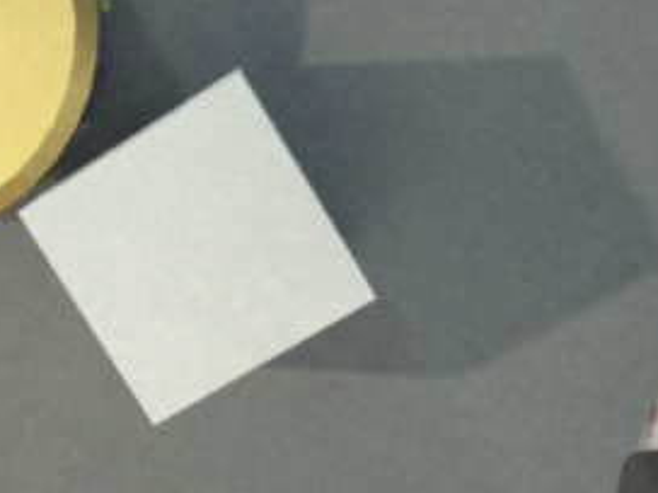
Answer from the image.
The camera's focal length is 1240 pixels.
Operator: the camera and the spot at (238, 402) less than 20 cm apart?
Robot: No
Operator: Check whether the distance from the camera to the spot at (199, 238) exceeds 16 cm.
Robot: Yes
Operator: how far away is the cube at (197, 247) from the spot at (199, 238)
Use cm. Use a full sentence.
Robot: Measured point to point, the spot at (199, 238) and the cube at (197, 247) are 0.2 cm apart.
Operator: Now determine: the spot at (535, 354) or the cube at (197, 247), which is farther from the camera? Use a full sentence.
Robot: Ranking the spot at (535, 354) and the cube at (197, 247) by depth, the farther comes out as the spot at (535, 354).
